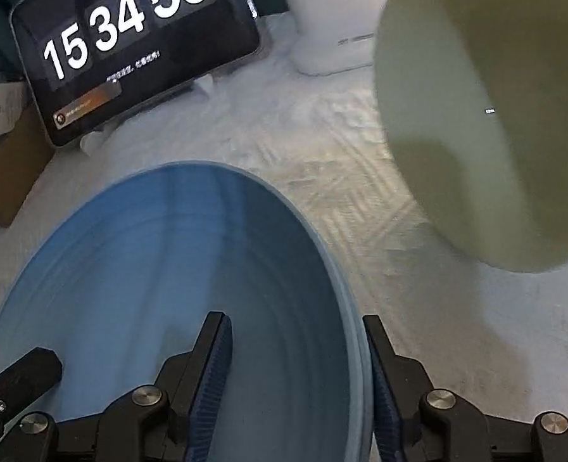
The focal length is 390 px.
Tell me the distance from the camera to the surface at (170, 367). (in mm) about 92 mm
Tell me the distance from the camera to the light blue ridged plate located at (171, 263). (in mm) about 166 mm
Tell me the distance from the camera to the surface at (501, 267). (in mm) about 131 mm
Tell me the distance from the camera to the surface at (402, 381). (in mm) about 83 mm
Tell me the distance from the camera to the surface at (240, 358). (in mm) about 132 mm
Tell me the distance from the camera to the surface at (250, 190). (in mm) about 143 mm
